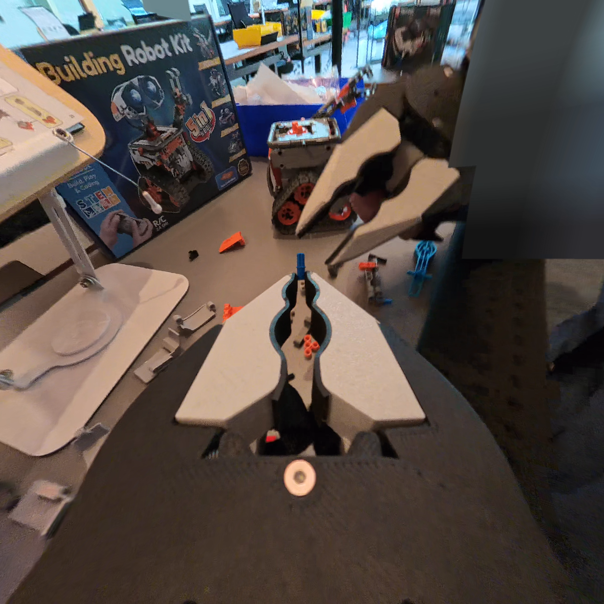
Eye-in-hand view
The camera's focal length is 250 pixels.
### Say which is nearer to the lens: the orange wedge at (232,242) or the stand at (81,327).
The stand.

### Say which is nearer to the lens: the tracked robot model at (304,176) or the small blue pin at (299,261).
The small blue pin.

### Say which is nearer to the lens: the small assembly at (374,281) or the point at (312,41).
The small assembly at (374,281).

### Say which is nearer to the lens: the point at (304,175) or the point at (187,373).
The point at (187,373).

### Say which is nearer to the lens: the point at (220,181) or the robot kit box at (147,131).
The robot kit box at (147,131).

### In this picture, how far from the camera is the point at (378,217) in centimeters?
15.6 cm.

